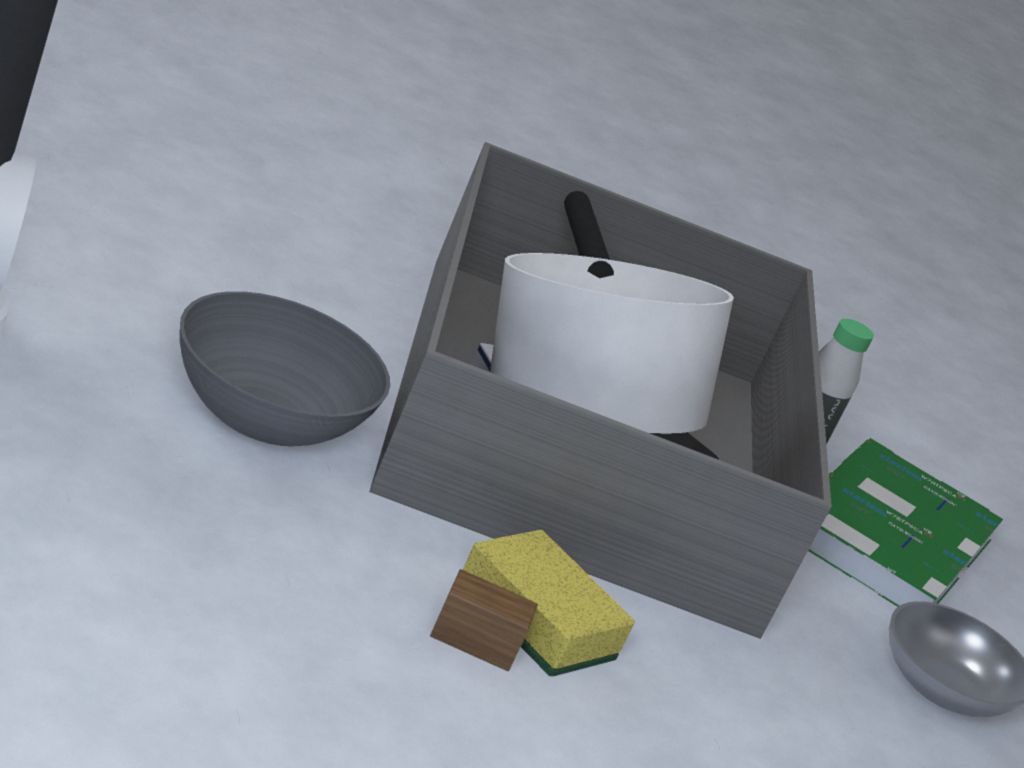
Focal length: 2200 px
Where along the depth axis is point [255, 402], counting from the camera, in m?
1.49
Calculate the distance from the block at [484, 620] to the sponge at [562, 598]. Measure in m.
0.07
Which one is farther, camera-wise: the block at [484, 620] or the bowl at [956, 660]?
bowl
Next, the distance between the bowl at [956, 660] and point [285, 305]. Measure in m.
0.56
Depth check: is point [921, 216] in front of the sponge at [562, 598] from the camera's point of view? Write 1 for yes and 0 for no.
0
